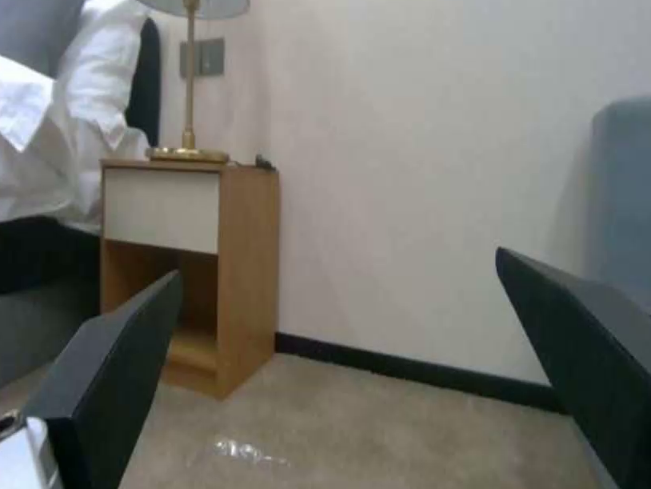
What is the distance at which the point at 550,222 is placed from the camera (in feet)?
3.285

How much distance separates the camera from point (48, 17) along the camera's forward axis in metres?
1.073

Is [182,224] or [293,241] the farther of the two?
[293,241]

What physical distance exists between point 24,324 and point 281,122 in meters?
0.804

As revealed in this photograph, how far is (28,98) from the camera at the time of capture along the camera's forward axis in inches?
30.80

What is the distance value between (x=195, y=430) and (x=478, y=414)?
67.7 cm

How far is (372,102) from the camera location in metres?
1.123

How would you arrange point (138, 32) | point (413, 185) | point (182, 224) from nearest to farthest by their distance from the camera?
1. point (182, 224)
2. point (413, 185)
3. point (138, 32)

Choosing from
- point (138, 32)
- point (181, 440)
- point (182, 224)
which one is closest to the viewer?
point (181, 440)

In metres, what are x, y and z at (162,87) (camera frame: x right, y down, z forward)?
(-0.571, -0.413, 1.343)

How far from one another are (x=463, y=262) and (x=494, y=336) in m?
0.167

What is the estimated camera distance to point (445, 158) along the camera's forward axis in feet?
3.512

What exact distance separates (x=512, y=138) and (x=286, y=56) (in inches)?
26.19

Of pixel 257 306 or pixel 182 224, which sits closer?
pixel 182 224

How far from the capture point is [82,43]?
1.165m

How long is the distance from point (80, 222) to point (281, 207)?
0.557 meters

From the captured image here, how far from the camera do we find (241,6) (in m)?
1.084

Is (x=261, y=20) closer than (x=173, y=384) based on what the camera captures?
No

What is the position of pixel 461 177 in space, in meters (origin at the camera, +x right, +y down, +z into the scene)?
(0.363, -0.136, 1.060)

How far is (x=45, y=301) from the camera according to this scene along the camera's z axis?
1018 millimetres

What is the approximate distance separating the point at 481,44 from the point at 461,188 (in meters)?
0.282

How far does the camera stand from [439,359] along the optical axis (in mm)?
1116

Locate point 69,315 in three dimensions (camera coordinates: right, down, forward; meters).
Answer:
(-0.737, 0.154, 1.103)
